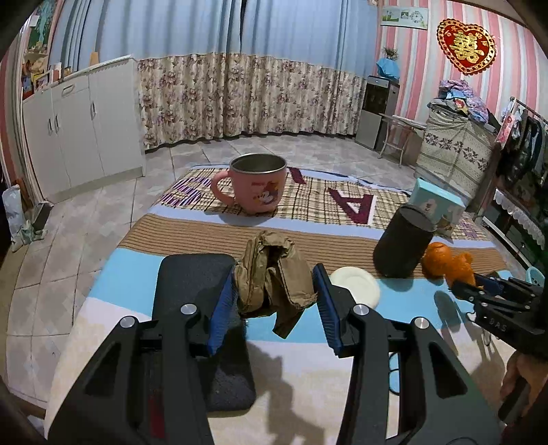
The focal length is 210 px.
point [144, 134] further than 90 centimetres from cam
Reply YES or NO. YES
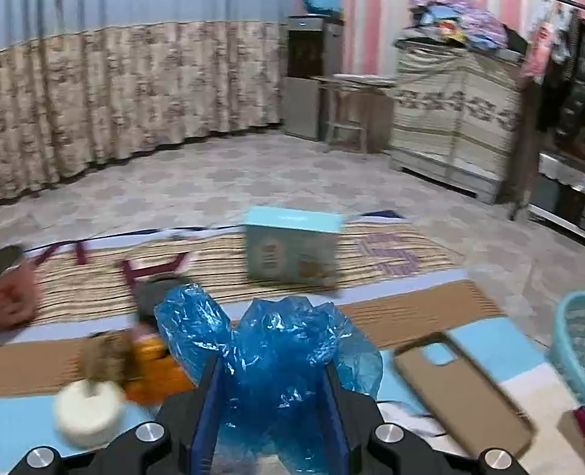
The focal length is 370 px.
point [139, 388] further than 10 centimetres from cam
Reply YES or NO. YES
